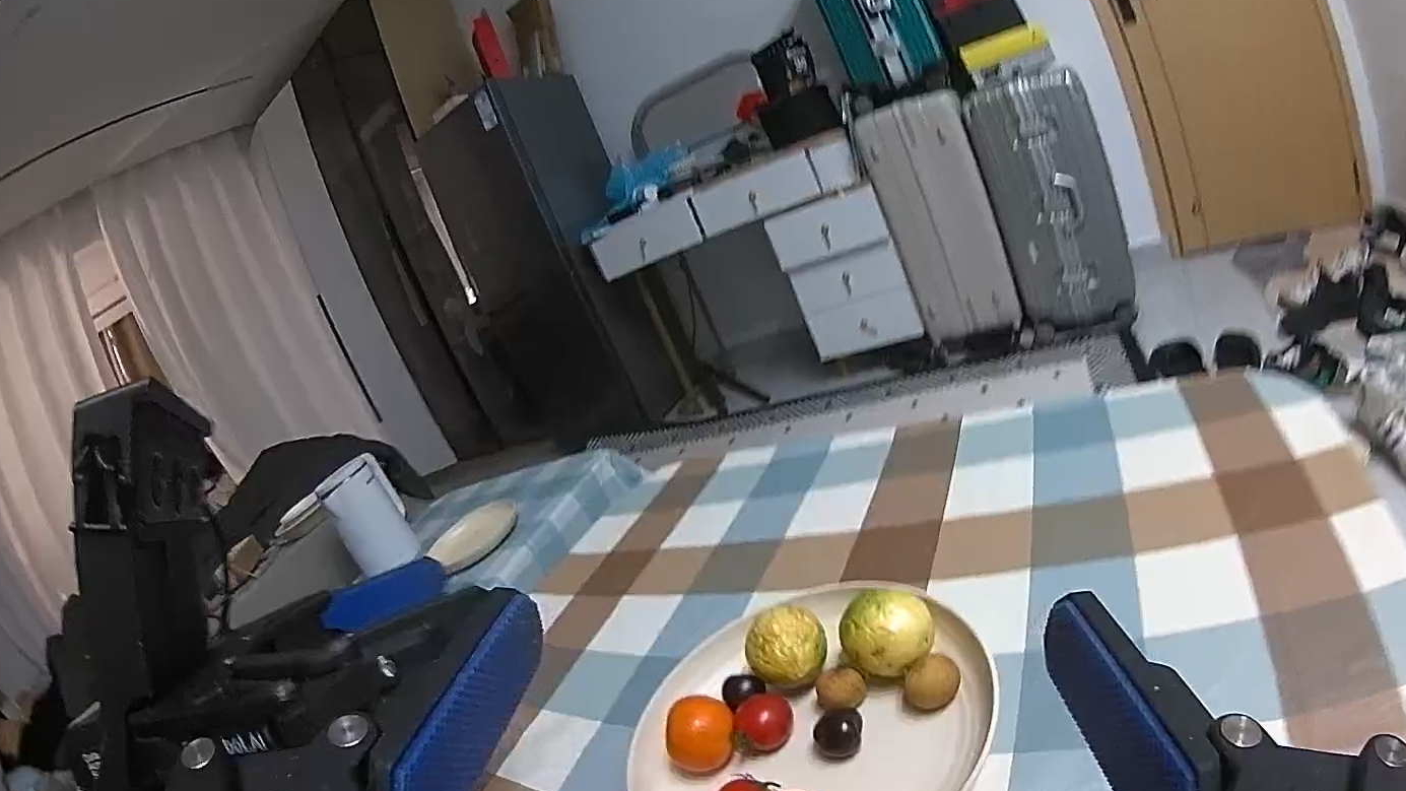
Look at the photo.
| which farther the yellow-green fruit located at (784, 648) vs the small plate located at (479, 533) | the small plate |
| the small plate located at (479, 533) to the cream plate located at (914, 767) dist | 36.5 inches |
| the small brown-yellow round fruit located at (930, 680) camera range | 11.1 inches |
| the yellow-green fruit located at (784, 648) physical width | 1.7 inches |
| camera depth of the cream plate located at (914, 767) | 10.3 inches |
